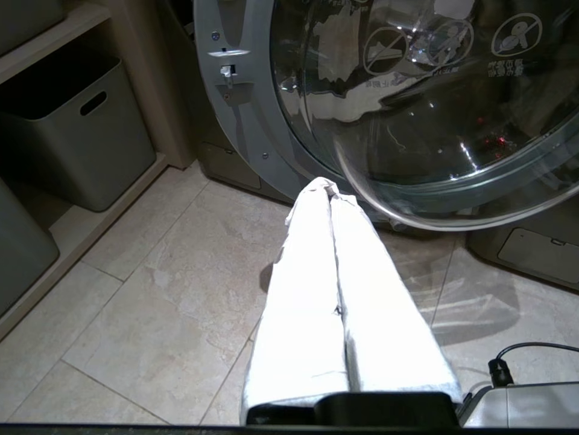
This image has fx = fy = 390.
Between the point at column 187, row 197 and the point at column 69, row 417, the more distant from the lens is the point at column 187, row 197.
From the viewpoint of this photo, the point at column 220, row 92 is 43.6 centimetres away.
The distance from the camera to the point at column 178, row 244 is 105.5 centimetres.
The distance between the lens and the point at column 226, row 190 is 117.3 centimetres.
The z-distance from the camera to the point at column 32, row 364 is 87.4 centimetres.
Along the camera's viewing axis, the point at column 234, row 94 is 43.9 centimetres out.
